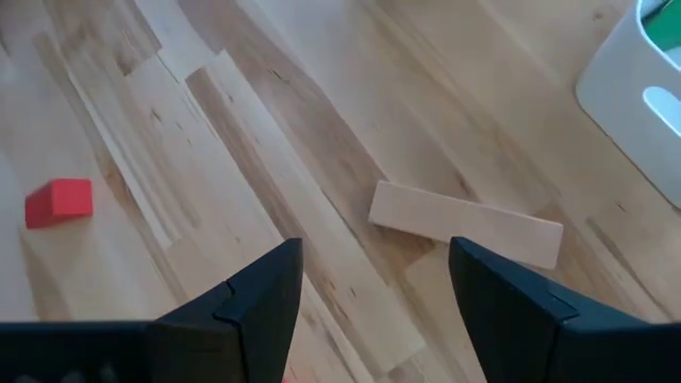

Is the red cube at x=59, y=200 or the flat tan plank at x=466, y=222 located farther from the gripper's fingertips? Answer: The red cube.
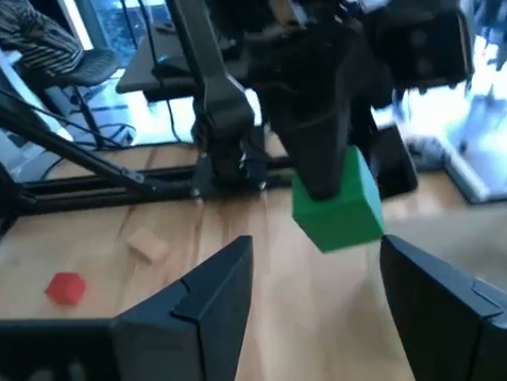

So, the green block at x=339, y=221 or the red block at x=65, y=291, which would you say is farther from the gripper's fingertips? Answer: The red block.
